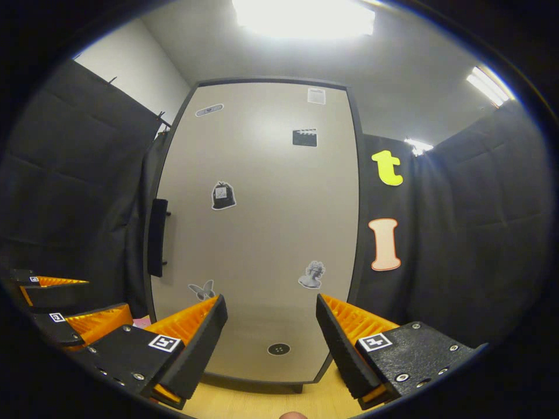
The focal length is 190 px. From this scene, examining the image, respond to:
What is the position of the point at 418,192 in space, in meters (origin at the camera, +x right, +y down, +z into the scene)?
(0.783, -0.115, 0.833)

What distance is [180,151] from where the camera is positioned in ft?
0.95

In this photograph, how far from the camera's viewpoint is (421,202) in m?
0.80

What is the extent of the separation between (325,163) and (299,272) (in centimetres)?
19.3

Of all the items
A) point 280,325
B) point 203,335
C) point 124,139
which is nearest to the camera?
point 203,335

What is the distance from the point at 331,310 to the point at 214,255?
20.6cm

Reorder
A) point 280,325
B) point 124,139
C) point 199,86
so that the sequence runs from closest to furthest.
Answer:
1. point 280,325
2. point 199,86
3. point 124,139

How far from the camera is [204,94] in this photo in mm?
309

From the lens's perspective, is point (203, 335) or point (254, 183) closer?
point (203, 335)

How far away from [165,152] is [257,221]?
0.23 m

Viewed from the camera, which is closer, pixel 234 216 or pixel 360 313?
pixel 360 313

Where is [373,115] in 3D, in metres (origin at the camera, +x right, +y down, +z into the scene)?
(1.092, -1.228, 1.690)

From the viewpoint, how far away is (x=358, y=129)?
282mm

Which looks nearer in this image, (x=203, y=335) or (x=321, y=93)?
(x=203, y=335)

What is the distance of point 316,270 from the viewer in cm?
26.1

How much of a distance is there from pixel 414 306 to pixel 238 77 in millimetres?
1184

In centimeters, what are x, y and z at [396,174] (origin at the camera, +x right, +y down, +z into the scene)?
(71.3, -24.6, 95.8)

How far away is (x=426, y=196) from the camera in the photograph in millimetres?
769

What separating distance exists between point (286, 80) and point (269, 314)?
0.51 meters

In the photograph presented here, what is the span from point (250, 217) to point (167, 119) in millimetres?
1206

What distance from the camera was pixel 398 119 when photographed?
1.61 metres

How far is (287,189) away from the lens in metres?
0.28

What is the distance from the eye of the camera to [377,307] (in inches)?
31.92
